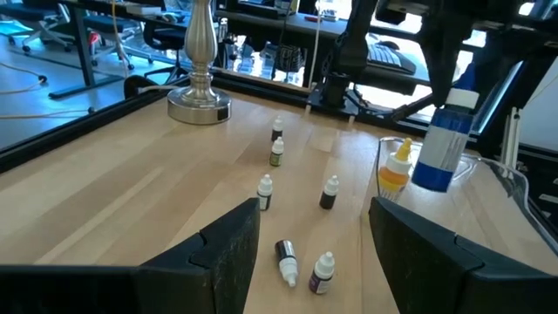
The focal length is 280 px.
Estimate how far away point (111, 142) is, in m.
0.442
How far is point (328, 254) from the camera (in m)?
0.260
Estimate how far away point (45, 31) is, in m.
3.584
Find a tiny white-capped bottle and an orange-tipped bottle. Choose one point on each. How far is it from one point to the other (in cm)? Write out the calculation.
Tiny white-capped bottle: pixel (266, 183), depth ~ 34.8 cm
Orange-tipped bottle: pixel (394, 175), depth ~ 32.4 cm
Offset in the image plane ~ 14.9 cm
Depth offset = 34.8 - 32.4 = 2.4 cm
Total distance = sqrt(offset in the image plane**2 + depth offset**2) = sqrt(14.9**2 + 2.4**2) = 15.1 cm
